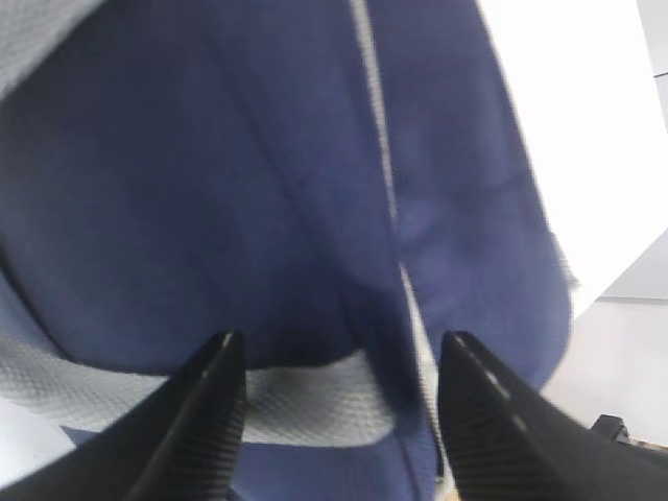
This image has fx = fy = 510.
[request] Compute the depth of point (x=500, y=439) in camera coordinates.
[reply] 3.3 inches
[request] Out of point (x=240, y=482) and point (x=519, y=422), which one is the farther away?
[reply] point (x=240, y=482)
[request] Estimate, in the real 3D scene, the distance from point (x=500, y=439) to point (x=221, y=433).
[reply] 2.0 inches
